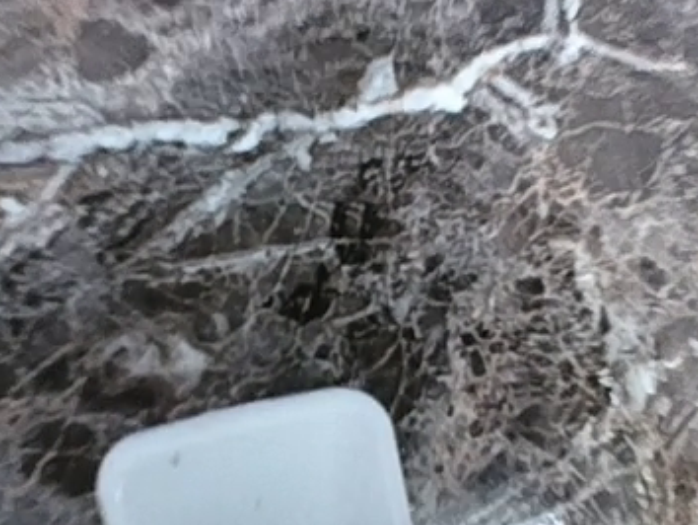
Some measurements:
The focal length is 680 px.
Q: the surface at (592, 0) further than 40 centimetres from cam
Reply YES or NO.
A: NO
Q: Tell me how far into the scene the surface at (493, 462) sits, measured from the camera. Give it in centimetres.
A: I'd say 14.2 centimetres.
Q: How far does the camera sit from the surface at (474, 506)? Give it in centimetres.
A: Its depth is about 13.9 centimetres.
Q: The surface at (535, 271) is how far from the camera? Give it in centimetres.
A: The depth is 15.3 centimetres.
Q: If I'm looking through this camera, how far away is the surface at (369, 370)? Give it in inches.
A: That's 5.4 inches.
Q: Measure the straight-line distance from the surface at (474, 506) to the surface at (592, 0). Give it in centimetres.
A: My estimate is 13.9 centimetres.
